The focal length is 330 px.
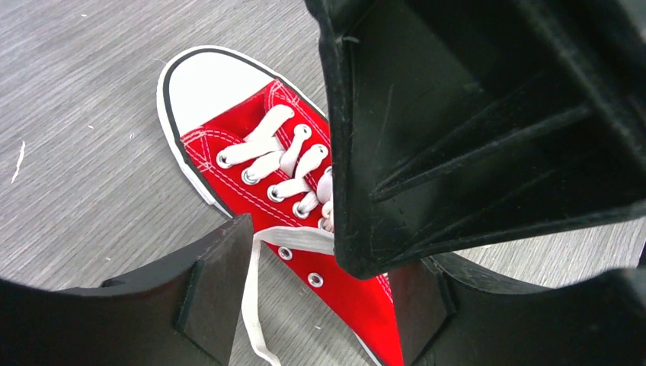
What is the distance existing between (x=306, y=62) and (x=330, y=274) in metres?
0.17

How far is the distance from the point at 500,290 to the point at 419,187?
2.7 centimetres

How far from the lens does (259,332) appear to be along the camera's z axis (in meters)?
0.19

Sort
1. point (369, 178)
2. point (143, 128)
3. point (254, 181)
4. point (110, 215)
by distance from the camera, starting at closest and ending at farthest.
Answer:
point (369, 178) < point (254, 181) < point (110, 215) < point (143, 128)

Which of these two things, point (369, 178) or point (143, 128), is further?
point (143, 128)

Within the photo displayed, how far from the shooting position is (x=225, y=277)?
0.11 meters

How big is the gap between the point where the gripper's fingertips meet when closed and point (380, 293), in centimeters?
5.0

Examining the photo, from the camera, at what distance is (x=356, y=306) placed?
0.16 m

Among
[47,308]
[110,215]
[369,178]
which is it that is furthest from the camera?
[110,215]

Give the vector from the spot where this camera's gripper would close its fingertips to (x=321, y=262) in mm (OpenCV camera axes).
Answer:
(3, 21, 16)

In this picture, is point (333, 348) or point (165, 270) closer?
point (165, 270)

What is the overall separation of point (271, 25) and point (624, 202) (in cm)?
26.0

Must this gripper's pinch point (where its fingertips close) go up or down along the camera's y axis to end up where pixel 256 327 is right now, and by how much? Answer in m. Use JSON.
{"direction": "down", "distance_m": 0.065}

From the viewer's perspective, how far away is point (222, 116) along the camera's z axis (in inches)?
7.16

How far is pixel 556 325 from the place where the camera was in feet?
0.15

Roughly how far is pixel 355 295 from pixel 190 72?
15.0 cm

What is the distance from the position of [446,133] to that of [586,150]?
25mm

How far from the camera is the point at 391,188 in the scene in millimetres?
80

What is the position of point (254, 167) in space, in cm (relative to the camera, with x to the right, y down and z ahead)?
(-3.5, -0.8, 17.2)

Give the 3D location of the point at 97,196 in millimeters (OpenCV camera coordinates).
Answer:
(-135, 8, 195)

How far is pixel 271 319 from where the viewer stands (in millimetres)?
194

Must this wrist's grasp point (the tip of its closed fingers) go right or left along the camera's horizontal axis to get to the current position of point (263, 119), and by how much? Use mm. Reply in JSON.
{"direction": "left", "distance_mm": 30}

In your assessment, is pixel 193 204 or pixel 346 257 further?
pixel 193 204

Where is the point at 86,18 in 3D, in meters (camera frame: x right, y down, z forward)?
(-0.167, -0.117, 0.230)

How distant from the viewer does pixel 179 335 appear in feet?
0.24

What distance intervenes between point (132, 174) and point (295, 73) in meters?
0.14

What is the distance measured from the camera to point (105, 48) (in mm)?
226
